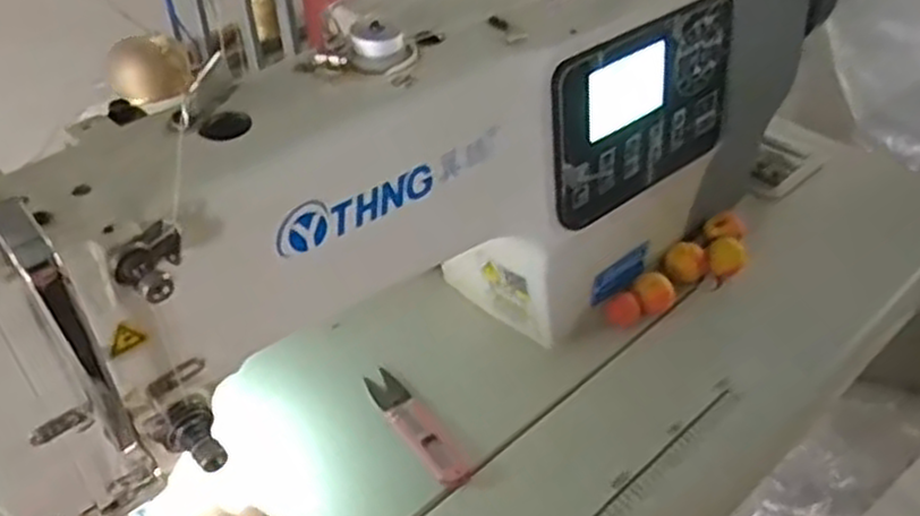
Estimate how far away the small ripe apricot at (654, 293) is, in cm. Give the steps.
Opposite edges: (645, 272), (664, 311)
Actual span ~ 3.0 cm
Span in the image = sqrt((664 - 645)**2 + (311 - 272)**2) = 43 px
Focal length ~ 830 px
Distance from the camera = focal length * actual span / span in the image = 830 * 3.0 / 43 = 57.9 cm
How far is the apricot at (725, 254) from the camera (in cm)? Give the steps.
Opposite edges: (726, 236), (726, 277)
Actual span ~ 3.0 cm
Span in the image = 277 - 236 = 41 px
Distance from the camera = focal length * actual span / span in the image = 830 * 3.0 / 41 = 60.7 cm
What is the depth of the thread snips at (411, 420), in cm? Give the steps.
Opposite edges: (365, 377), (457, 484)
Actual span ~ 8.8 cm
Span in the image = sqrt((457 - 365)**2 + (484 - 377)**2) = 141 px
Distance from the camera = focal length * actual span / span in the image = 830 * 8.8 / 141 = 51.8 cm
